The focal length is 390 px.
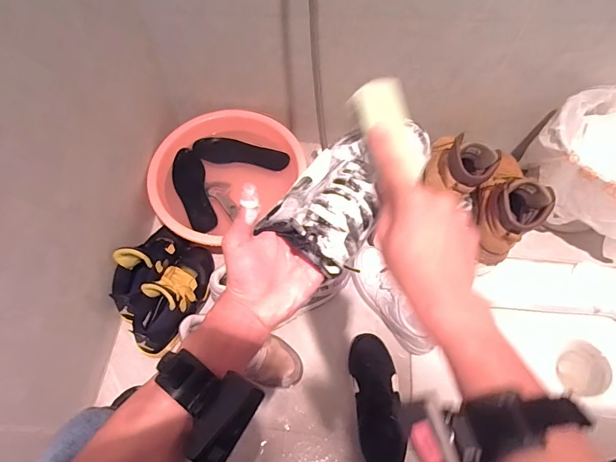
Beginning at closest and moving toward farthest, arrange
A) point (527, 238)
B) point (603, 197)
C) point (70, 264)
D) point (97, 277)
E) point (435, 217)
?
1. point (435, 217)
2. point (70, 264)
3. point (97, 277)
4. point (603, 197)
5. point (527, 238)

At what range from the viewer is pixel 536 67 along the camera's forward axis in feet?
2.995

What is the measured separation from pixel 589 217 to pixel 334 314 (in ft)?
1.912

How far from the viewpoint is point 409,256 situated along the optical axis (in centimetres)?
32.5

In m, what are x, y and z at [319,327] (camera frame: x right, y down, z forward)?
(0.023, 0.218, 0.889)

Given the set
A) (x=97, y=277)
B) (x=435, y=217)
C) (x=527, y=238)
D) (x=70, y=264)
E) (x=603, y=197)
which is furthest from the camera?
(x=527, y=238)

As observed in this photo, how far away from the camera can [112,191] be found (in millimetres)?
758

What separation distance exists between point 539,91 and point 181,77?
0.861 m

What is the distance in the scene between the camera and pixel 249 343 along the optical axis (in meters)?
0.351

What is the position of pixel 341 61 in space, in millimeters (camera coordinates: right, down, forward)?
(71, -371, 864)

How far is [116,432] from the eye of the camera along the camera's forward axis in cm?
29.8

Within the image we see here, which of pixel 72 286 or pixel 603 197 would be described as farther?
pixel 603 197

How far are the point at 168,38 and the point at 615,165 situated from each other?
40.96 inches

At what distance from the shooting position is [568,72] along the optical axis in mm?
936

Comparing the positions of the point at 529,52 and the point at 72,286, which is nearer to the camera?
the point at 72,286

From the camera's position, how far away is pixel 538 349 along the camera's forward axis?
112.9 centimetres

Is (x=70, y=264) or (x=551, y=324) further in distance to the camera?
(x=551, y=324)

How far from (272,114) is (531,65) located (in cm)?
59.8

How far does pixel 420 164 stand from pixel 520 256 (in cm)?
69.9

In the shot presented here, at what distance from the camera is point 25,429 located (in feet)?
2.027

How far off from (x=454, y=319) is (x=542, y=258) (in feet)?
2.703

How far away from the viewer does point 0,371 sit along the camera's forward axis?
0.550m

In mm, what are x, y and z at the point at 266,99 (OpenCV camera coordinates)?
(-107, -333, 987)
